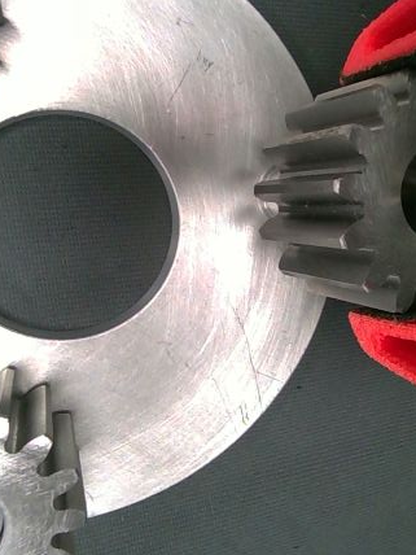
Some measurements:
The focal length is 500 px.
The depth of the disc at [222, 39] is 112 mm.
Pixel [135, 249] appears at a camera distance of 121 mm.
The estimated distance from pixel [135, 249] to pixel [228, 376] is 39 mm.
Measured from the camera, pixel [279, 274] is 126 mm away.
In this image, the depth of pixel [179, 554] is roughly 137 mm.
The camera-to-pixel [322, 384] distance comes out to 143 mm.
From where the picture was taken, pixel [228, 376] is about 126 mm away.
